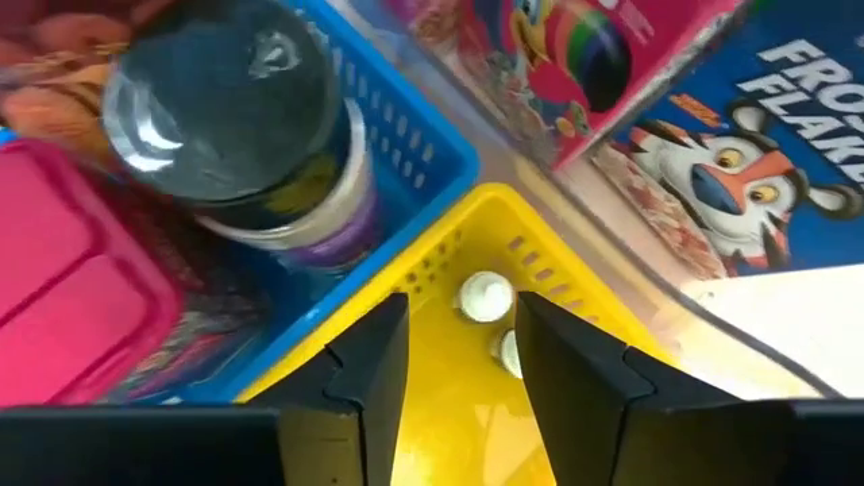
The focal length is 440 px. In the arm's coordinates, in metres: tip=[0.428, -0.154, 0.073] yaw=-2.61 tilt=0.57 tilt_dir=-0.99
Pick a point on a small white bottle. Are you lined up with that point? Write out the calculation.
Small white bottle: pixel (485, 296)
Going straight down, the gripper lands at: (464, 321)
Offset right in the picture ≈ 0.006 m
Offset up in the picture ≈ 0.007 m
Picture right, in the arm's axes = (cos(yaw), sin(yaw)) = (cos(-2.61), sin(-2.61)) = (-0.862, -0.507)
Picture up, in the arm's axes = (-sin(yaw), cos(yaw)) = (0.507, -0.862)
Move = offset right × picture right + offset up × picture up = 0.006 × (-0.862, -0.507) + 0.007 × (0.507, -0.862) = (-0.002, -0.009) m
Target = tip + move = (0.428, -0.154) + (-0.002, -0.009) = (0.426, -0.163) m
Distance to move = √((-0.002)² + (-0.009)²) = 0.009 m
Lined up (within 0.02 m)? 0.009 < 0.02, so yes
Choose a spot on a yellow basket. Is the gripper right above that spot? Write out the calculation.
Yellow basket: pixel (446, 419)
Going straight down, the gripper lands at: (464, 321)
Offset right in the picture ≈ -0.006 m
Offset up in the picture ≈ -0.038 m
Picture right, in the arm's axes = (cos(yaw), sin(yaw)) = (cos(-2.61), sin(-2.61)) = (-0.862, -0.507)
Picture up, in the arm's axes = (-sin(yaw), cos(yaw)) = (0.507, -0.862)
Move = offset right × picture right + offset up × picture up = -0.006 × (-0.862, -0.507) + (-0.038) × (0.507, -0.862) = (-0.014, 0.036) m
Target = tip + move = (0.428, -0.154) + (-0.014, 0.036) = (0.414, -0.118) m
Distance to move = √((-0.014)² + 0.036²) = 0.039 m
Lined up (within 0.02 m)? 0.039 ≥ 0.02, so no
